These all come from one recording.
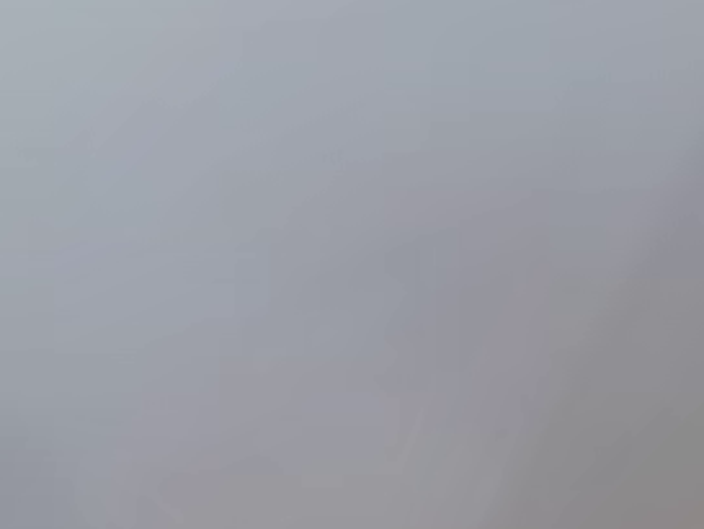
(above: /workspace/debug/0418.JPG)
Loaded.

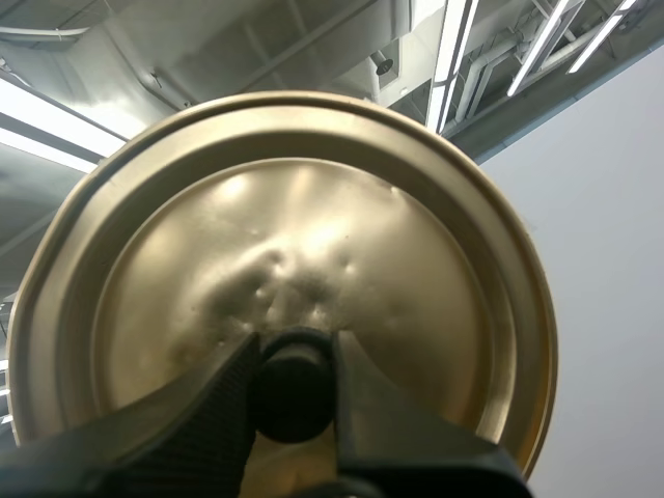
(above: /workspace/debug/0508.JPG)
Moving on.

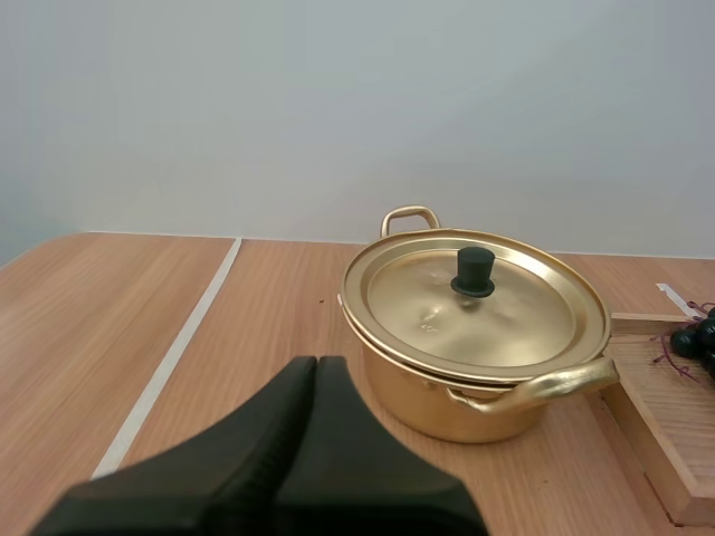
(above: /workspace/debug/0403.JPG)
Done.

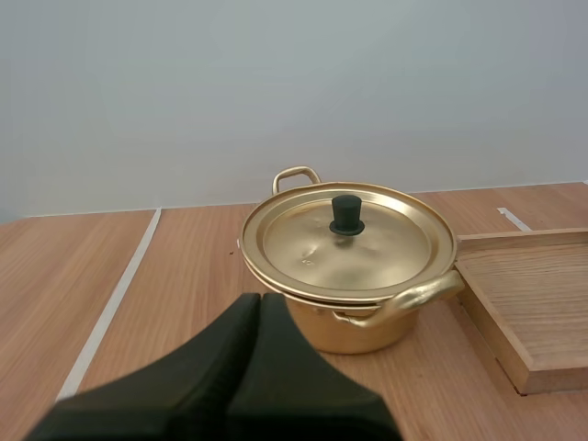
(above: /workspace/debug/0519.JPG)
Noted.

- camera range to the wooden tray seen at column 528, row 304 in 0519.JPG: 30 cm.
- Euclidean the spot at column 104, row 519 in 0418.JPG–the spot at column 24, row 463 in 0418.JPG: 5 cm.
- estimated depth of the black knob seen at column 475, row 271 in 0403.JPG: 27 cm.
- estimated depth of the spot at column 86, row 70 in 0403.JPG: 41 cm.
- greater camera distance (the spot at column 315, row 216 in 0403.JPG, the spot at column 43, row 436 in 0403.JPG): The spot at column 315, row 216 in 0403.JPG.
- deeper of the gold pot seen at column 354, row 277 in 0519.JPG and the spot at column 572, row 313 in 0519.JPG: The spot at column 572, row 313 in 0519.JPG.
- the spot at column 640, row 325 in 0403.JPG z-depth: 35 cm.
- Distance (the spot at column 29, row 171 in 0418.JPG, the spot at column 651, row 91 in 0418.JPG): 28 cm.
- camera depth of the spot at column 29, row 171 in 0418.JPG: 38 cm.
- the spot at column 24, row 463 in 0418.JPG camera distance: 45 cm.
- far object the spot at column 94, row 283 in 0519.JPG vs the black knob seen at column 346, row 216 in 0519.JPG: The spot at column 94, row 283 in 0519.JPG.
